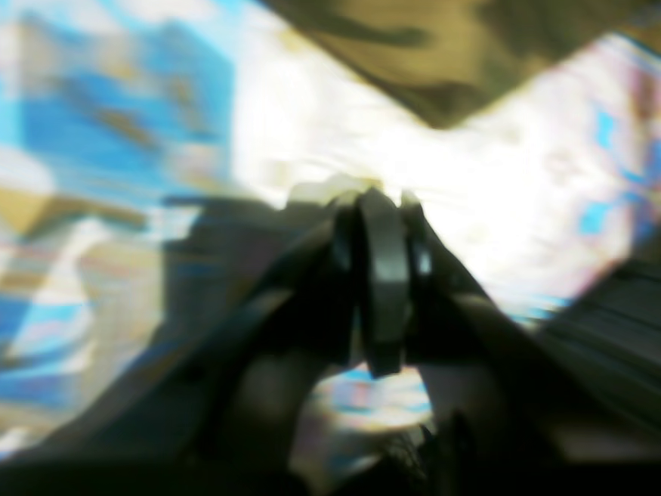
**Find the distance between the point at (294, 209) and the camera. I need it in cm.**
11.7 cm

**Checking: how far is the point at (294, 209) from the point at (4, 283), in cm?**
7.0 cm

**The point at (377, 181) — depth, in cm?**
12.0 cm

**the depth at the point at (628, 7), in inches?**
5.2 in

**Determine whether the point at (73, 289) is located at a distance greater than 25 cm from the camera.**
no

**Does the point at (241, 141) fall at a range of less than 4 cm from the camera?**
no

